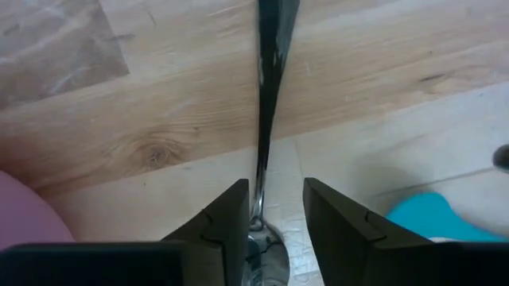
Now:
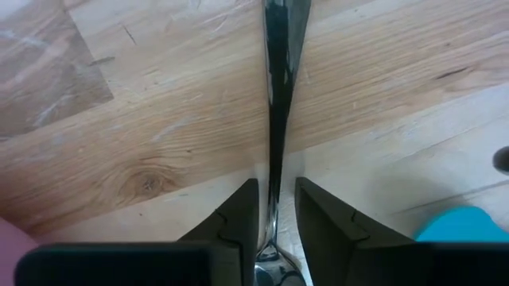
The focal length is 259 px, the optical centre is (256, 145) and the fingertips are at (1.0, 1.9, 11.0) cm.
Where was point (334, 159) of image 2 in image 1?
[324, 145]
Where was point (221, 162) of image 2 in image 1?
[223, 141]
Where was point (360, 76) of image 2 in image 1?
[354, 74]
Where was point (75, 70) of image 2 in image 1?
[94, 43]
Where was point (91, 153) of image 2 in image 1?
[103, 124]
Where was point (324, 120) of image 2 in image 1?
[318, 110]
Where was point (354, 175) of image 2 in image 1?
[339, 161]
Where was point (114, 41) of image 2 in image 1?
[135, 20]
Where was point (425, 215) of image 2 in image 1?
[395, 199]
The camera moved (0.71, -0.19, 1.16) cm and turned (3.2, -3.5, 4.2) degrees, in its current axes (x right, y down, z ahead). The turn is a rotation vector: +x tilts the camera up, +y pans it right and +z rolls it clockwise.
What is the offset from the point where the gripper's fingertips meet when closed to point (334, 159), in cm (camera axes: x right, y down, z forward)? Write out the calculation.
Same point in image 1: (324, 145)
Lens distortion: small
With the camera's turn undone = (324, 145) rotated by (-3.2, 3.5, -4.2) degrees = (342, 154)
Shift in x = 342 - 334 = 8 px, too small to triangulate
Depth by eye ~ 10.7 cm
Right of the camera = (x - centre x) * depth / focal length = (334 - 256) * 10.7 / 259 = 3.2 cm
Down from the camera = (y - centre y) * depth / focal length = (159 - 145) * 10.7 / 259 = 0.6 cm
Offset = (right, down, depth) - fingertips = (3.2, 0.6, 10.7) - (1.0, 1.9, 11.0) = (2.2, -1.3, -0.3) cm
Between the fingers? maybe
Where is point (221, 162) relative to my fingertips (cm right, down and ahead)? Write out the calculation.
Same point in image 1: (223, 141)
Lens distortion: small
With the camera's turn undone = (223, 141) rotated by (-3.2, 3.5, -4.2) degrees = (239, 157)
Shift in x = 239 - 221 = 18 px
Pixels from centre = 239 - 256 = -17 px
Depth = (focal length * move right - pixels from centre * move ahead) / shift = (259 * 0.71 - (-17) * 1.16) / 18 = (183.89 - (-19.72)) / 18 = 203.61 / 18 = 11.3 cm
Right of the camera = (x - centre x) * depth / focal length = (221 - 256) * 11.3 / 259 = -1.5 cm
Down from the camera = (y - centre y) * depth / focal length = (162 - 145) * 11.3 / 259 = 0.7 cm
Offset = (right, down, depth) - fingertips = (-1.5, 0.7, 11.3) - (1.0, 1.9, 11.0) = (-2.5, -1.2, 0.3) cm
Between the fingers? maybe
